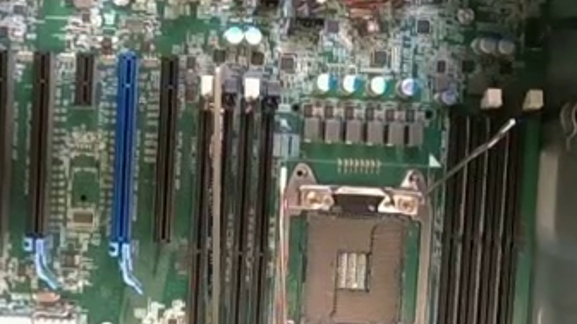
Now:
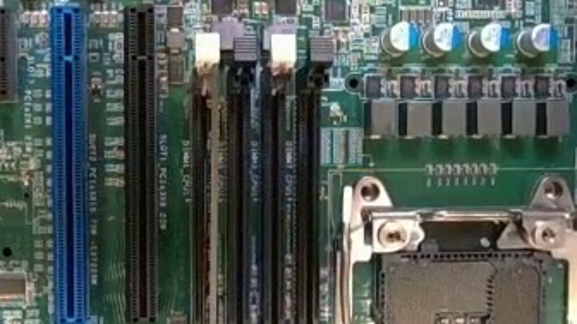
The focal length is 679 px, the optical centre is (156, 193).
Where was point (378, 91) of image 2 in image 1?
[310, 113]
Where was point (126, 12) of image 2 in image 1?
[162, 60]
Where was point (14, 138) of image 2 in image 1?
[92, 130]
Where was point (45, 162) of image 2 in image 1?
[109, 145]
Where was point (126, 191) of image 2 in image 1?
[156, 165]
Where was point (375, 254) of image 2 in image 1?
[303, 211]
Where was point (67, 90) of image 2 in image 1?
[126, 103]
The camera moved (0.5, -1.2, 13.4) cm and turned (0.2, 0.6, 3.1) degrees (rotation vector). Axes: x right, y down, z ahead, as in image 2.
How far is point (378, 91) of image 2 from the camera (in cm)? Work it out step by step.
In image 1: (310, 113)
Lens distortion: small
Without the rotation = (310, 113) rotated by (-0.2, -0.6, -3.1) degrees = (298, 108)
Parallax in x = 298 - 378 = -80 px
Pixels from centre = 298 - 156 = 142 px
Depth = (focal length * move right - pixels from centre * move ahead) / parallax = (679 * 0.5 - 142 * 13.4) / (-80) = (339.5 - 1902.8) / (-80) = -1563.3 / (-80) = 19.5 cm
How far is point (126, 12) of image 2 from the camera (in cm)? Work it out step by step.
In image 1: (162, 60)
Lens distortion: small
Without the rotation = (162, 60) rotated by (-0.2, -0.6, -3.1) degrees = (148, 63)
Parallax in y = 63 - 12 = 51 px
Pixels from centre = 63 - 193 = -130 px
Depth = (focal length * move down - pixels from centre * move ahead) / parallax = (679 * (-1.2) - (-130) * 13.4) / 51 = (-814.8 - (-1742)) / 51 = 927.2 / 51 = 18.2 cm
